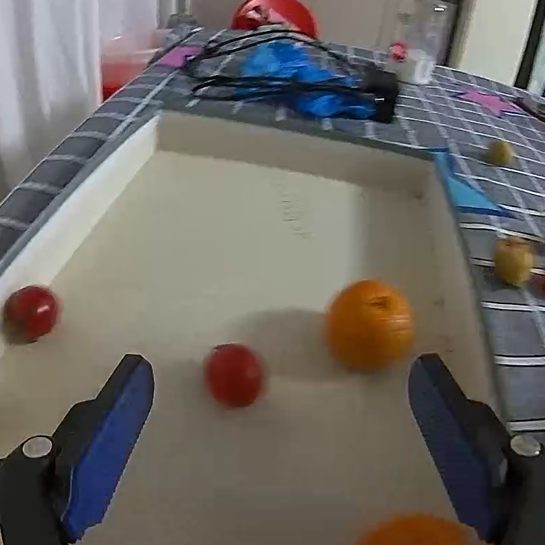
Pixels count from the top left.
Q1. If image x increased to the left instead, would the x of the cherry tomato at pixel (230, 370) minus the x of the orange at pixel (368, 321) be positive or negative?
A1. positive

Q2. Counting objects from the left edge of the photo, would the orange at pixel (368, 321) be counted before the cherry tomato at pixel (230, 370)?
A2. no

